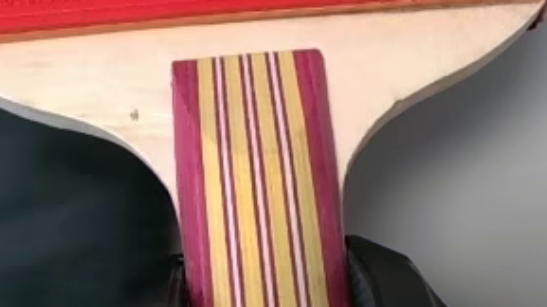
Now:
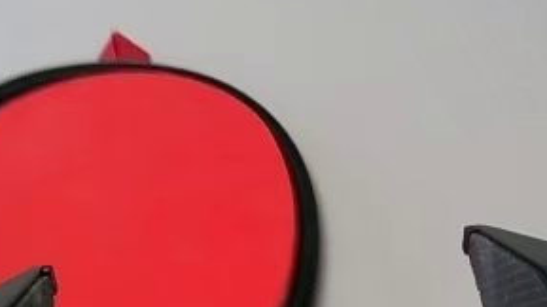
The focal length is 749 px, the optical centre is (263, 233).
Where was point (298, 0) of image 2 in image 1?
out of view
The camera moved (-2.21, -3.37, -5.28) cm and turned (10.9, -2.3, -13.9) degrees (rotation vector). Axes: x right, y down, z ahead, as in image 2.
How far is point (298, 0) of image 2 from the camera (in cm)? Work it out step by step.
In image 1: out of view, so can't triangulate
Depth by eye ≈ 31.1 cm
